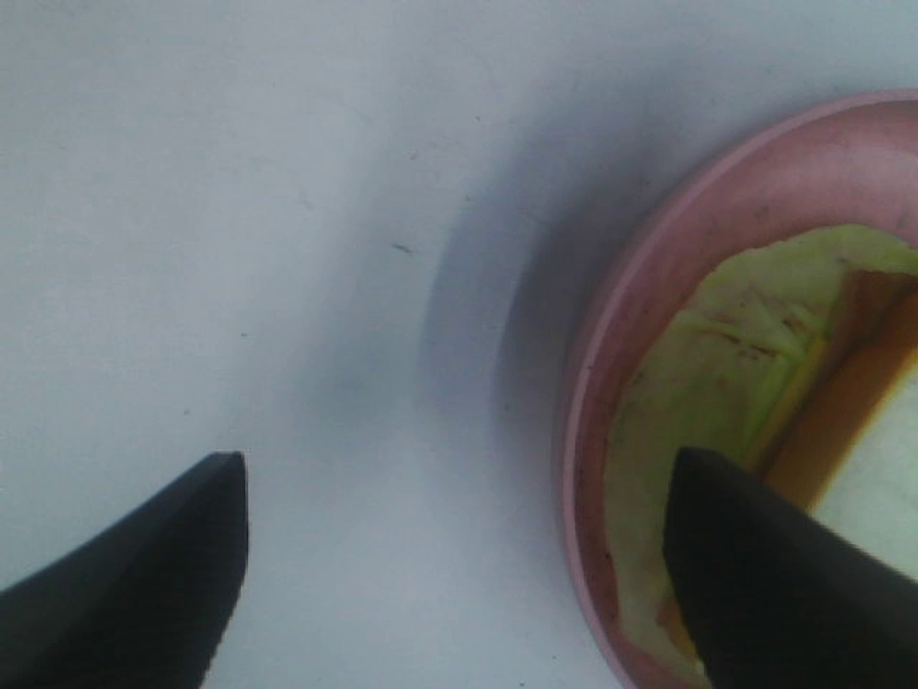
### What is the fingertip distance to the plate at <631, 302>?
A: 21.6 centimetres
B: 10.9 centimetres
B

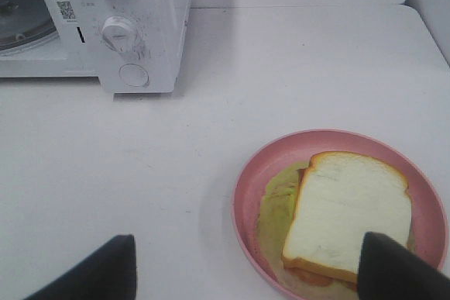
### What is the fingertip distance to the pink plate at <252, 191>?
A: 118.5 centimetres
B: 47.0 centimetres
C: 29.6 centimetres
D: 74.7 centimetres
C

